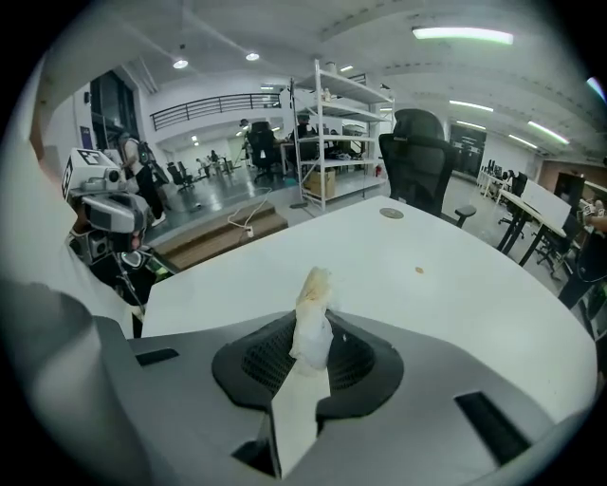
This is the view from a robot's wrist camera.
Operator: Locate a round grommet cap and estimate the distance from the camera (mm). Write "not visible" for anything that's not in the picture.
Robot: (390, 214), 305 millimetres
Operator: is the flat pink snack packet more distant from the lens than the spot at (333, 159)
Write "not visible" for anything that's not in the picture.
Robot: not visible
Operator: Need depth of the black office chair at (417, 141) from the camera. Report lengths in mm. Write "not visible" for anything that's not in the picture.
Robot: 489
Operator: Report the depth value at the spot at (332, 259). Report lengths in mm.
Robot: 207
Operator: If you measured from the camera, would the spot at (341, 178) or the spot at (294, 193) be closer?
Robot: spot at (294, 193)
